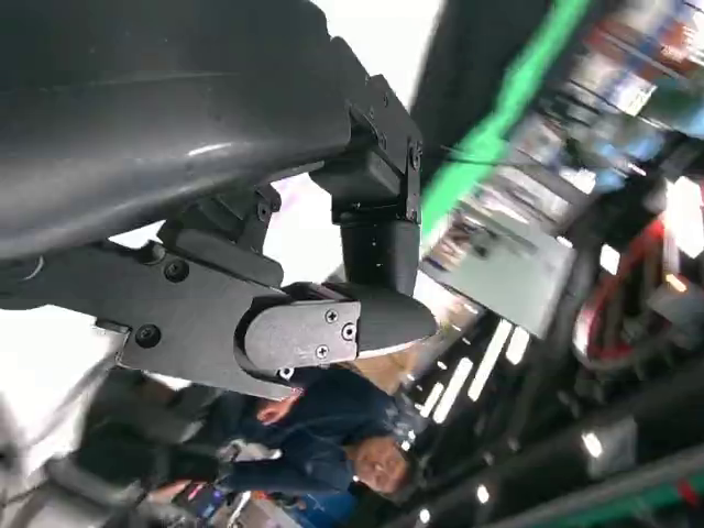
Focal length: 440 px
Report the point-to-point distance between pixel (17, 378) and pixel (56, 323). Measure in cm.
4.5 cm.
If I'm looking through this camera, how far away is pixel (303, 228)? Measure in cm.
55.5 cm.
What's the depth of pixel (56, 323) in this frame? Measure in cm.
27.5 cm.
